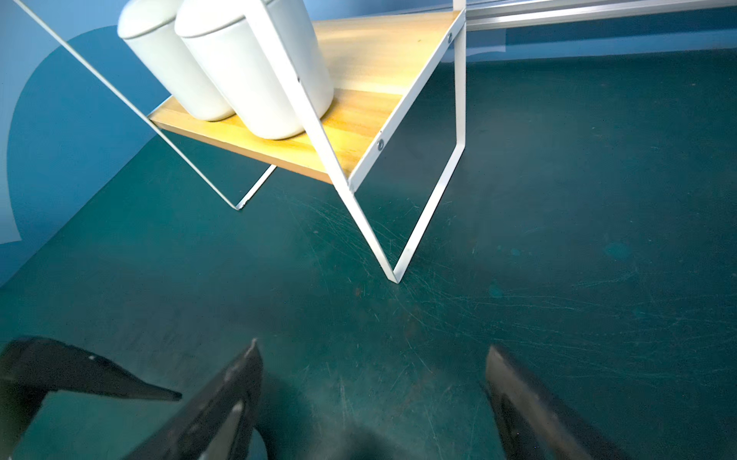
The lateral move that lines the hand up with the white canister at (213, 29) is 85 mm left.
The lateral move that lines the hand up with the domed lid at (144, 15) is 164 mm left.
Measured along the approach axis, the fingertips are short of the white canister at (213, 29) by 105 mm.
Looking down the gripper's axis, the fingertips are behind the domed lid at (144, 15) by 165 mm.
